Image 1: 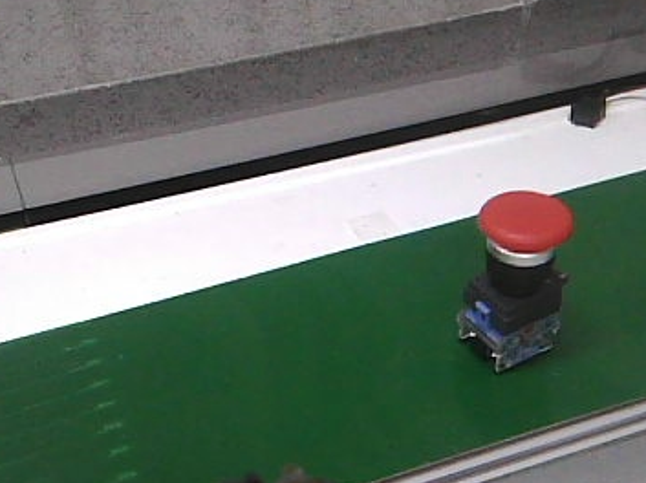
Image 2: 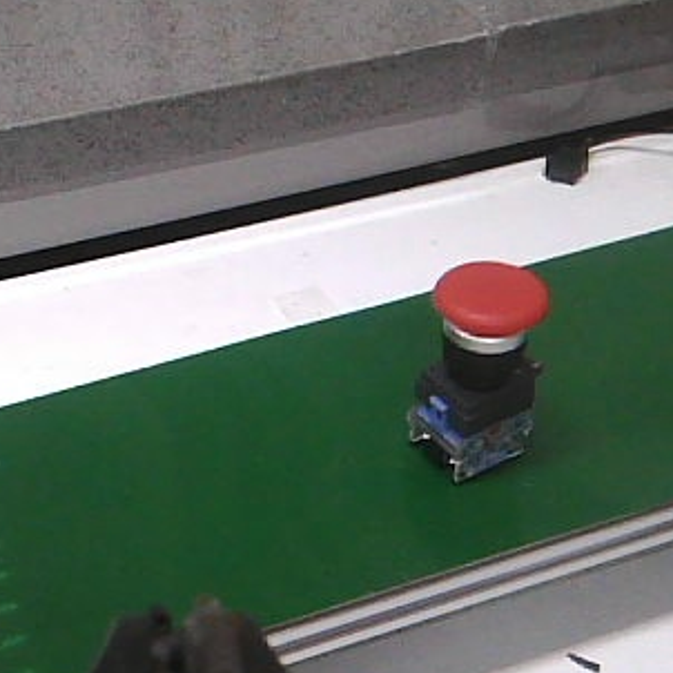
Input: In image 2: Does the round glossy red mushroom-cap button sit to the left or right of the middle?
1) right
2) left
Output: 1)
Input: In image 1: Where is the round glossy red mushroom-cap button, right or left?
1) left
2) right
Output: 2)
